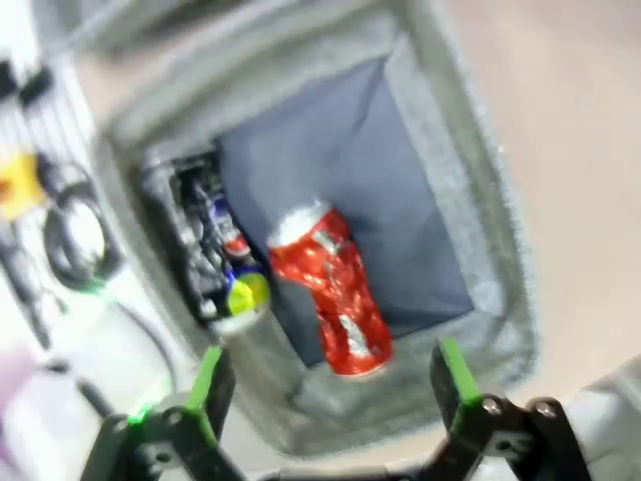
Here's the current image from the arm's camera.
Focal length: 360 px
(1) For the log: distance between the black can at x=215, y=261 and the red can at x=331, y=291?
Solution: Approx. 8.0 centimetres.
(2) Guess how far the spot at x=250, y=188 is from the lens.
Solution: Approx. 26.7 centimetres.
(3) distance from the spot at x=426, y=351 to the spot at x=250, y=188?
Solution: Approx. 19.1 centimetres.
(4) Determine whether the red can at x=331, y=291 is located at a distance greater than 51 centimetres from the camera.
Solution: No.
